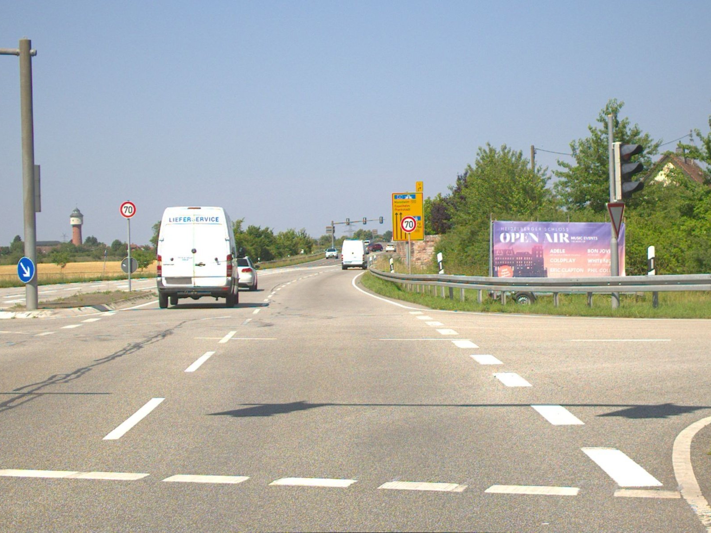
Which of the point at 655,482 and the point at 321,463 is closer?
the point at 655,482

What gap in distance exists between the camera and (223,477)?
9.71 meters

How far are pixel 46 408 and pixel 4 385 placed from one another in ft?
8.38

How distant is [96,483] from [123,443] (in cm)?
182

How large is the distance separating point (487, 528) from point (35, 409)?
272 inches

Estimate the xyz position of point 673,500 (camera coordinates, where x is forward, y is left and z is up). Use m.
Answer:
(8.72, -1.83, -1.33)

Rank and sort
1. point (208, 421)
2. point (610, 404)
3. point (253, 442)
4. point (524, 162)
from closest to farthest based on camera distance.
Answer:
point (253, 442)
point (208, 421)
point (610, 404)
point (524, 162)

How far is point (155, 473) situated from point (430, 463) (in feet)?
5.97

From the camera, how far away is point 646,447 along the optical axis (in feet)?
35.1

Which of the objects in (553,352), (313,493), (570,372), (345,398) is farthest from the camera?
(553,352)

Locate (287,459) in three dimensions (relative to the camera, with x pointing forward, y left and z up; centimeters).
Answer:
(1043, 46, -131)

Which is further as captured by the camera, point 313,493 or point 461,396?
point 461,396

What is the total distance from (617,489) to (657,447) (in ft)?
5.42

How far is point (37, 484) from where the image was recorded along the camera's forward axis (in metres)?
9.43

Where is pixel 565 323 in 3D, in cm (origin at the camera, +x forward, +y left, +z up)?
(2633, -363, -98)

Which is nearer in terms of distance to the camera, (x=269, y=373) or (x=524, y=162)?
(x=269, y=373)

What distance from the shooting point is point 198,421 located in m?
12.8

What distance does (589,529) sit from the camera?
7.89 meters

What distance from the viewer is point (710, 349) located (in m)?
19.7

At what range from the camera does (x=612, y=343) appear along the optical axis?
21273 mm

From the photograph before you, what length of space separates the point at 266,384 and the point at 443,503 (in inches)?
290

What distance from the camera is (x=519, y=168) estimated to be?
248 feet

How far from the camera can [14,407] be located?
14.3 meters
